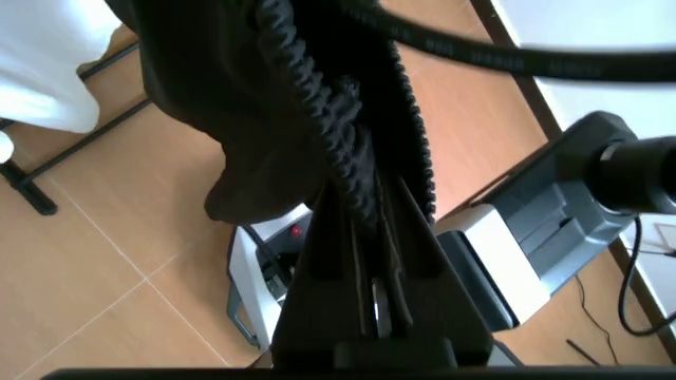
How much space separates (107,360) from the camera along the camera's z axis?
1136 millimetres

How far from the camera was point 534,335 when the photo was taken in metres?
1.644

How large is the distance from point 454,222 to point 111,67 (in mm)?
1191

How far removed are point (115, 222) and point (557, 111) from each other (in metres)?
1.809

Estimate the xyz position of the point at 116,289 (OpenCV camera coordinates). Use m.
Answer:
(-0.734, 0.331, 1.141)

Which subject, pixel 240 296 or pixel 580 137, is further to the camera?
pixel 240 296

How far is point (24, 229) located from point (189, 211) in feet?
1.598

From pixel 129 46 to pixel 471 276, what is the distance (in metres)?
1.220

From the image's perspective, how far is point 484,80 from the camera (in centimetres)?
148.9

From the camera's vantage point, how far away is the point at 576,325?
1.710 m

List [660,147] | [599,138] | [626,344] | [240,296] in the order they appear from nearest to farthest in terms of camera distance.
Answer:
[660,147], [599,138], [240,296], [626,344]

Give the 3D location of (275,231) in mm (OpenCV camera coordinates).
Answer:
(-180, 121, 1019)

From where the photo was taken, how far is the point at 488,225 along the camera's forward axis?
1.276ft

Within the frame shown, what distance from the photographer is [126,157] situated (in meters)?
1.139

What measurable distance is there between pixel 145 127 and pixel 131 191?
221 mm

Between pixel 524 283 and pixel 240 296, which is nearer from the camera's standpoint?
pixel 524 283

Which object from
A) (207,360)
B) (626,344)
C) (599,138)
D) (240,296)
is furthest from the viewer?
(626,344)

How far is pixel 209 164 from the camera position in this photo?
1211mm

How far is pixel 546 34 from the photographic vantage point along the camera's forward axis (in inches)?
52.49

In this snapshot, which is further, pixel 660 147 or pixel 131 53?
pixel 131 53

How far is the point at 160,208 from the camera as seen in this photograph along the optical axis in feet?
3.843

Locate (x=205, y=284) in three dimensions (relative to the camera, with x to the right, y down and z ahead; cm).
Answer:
(-46.2, 33.2, 121.6)

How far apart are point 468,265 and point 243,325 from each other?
83.8 centimetres
